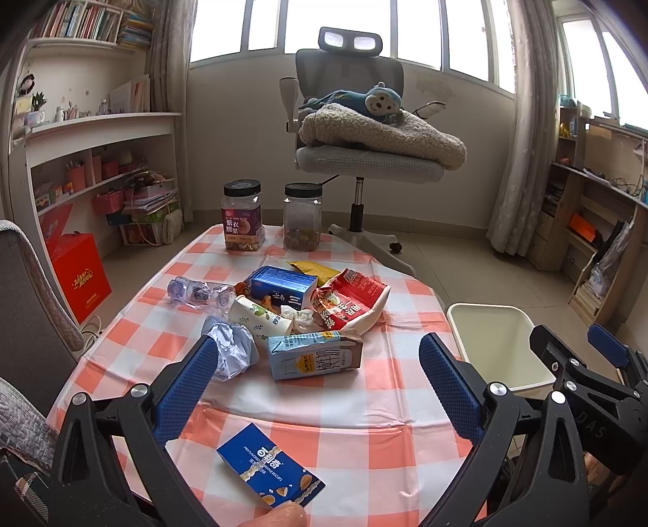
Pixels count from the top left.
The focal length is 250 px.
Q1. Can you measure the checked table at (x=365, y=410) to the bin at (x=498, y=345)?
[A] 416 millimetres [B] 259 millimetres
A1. [A]

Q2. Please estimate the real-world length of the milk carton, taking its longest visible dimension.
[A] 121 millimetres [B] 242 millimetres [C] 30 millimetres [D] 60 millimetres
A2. [A]

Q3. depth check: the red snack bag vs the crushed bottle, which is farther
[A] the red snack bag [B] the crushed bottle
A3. [A]

